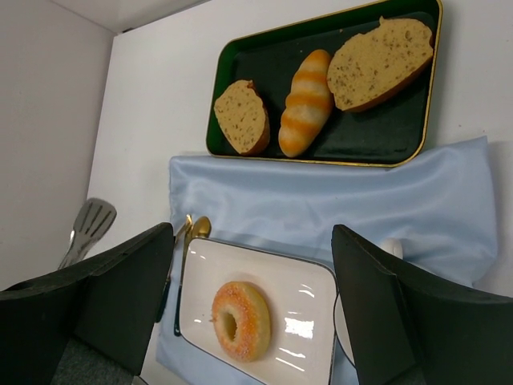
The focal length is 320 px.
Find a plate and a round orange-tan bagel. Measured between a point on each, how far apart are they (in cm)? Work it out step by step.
Plate: at (298, 289), depth ~ 36.1 cm
Round orange-tan bagel: at (241, 320), depth ~ 38.1 cm
Offset across the image ~ 8.0 cm
Depth offset = 38.1 - 36.1 = 2.0 cm
Straight-line distance = sqrt(offset across the image**2 + depth offset**2) = sqrt(8.0**2 + 2.0**2) = 8.2 cm
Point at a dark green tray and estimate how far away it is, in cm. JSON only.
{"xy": [385, 135], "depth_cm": 33.9}
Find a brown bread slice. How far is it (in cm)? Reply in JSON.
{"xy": [378, 62], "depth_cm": 32.5}
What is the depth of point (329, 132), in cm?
38.2
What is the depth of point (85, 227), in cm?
44.2
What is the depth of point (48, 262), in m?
0.739
